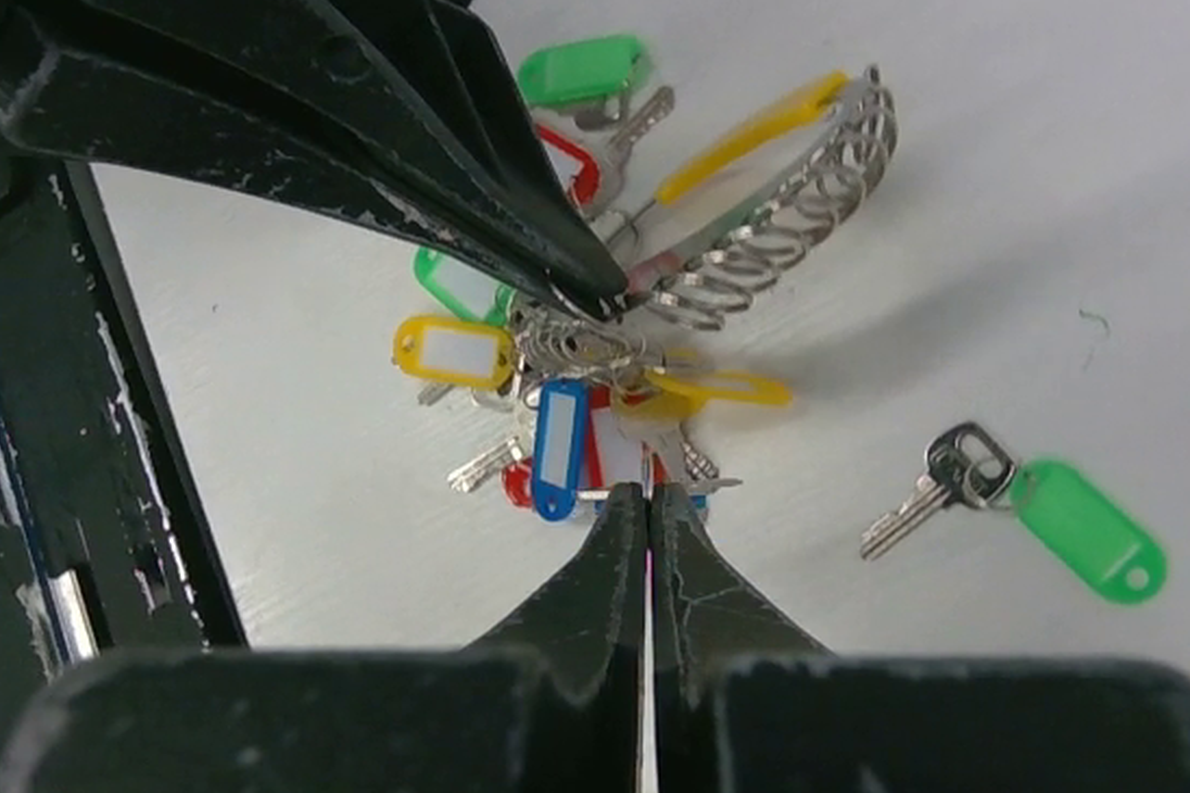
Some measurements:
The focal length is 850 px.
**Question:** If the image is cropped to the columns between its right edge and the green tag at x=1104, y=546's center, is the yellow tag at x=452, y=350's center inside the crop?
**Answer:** No

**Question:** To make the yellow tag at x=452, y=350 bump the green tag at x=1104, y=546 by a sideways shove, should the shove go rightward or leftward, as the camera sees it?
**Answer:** Rightward

